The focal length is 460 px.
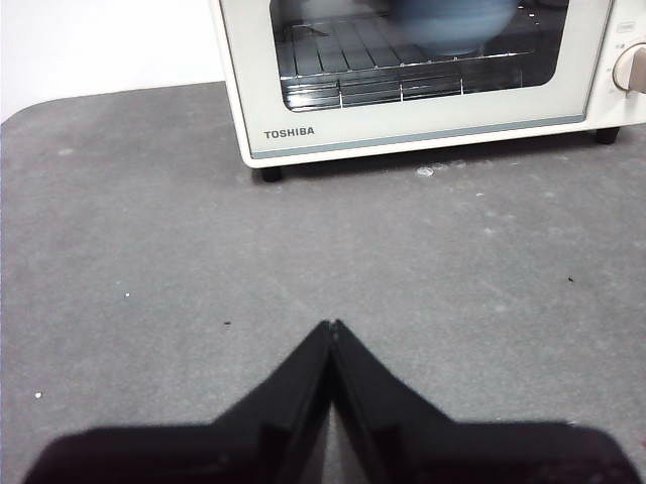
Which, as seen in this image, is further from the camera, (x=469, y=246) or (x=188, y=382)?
(x=469, y=246)

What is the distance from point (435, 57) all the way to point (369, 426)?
13.92 inches

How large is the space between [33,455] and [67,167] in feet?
1.126

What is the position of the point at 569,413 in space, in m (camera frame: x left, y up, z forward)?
(-0.114, -0.082, 0.219)

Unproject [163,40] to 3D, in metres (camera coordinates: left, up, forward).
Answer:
(0.236, 0.284, 0.648)

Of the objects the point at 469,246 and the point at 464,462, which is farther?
the point at 469,246

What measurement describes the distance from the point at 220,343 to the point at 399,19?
0.894ft

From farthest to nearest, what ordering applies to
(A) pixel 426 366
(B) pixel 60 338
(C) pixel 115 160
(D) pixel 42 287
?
(C) pixel 115 160 > (D) pixel 42 287 > (B) pixel 60 338 > (A) pixel 426 366

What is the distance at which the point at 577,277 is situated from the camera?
29.4cm

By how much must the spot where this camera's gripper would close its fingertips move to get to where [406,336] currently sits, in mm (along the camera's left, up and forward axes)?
(-43, -25, 142)

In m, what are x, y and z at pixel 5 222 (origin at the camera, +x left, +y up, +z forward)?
(0.285, 0.018, 0.403)

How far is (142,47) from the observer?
25.59 inches

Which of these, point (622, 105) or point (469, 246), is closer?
point (469, 246)

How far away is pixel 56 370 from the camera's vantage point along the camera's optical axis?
0.867 ft

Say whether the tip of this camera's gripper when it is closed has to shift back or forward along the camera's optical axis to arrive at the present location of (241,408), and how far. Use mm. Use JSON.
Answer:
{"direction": "back", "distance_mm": 39}

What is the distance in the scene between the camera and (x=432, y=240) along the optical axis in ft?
1.104

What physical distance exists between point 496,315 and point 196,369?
177 mm

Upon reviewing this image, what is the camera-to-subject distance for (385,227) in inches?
13.99

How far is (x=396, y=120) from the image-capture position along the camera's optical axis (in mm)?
390

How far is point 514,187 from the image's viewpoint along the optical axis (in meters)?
0.388

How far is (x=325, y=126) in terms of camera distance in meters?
0.386

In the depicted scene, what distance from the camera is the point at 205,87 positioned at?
667 mm

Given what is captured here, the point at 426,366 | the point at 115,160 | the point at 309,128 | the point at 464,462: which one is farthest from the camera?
the point at 115,160

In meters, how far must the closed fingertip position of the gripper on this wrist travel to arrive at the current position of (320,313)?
0.163

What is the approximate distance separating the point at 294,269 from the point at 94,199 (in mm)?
225

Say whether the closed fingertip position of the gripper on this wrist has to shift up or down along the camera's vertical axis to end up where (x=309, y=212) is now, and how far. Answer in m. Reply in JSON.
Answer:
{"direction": "up", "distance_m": 0.055}

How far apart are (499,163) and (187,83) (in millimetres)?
482
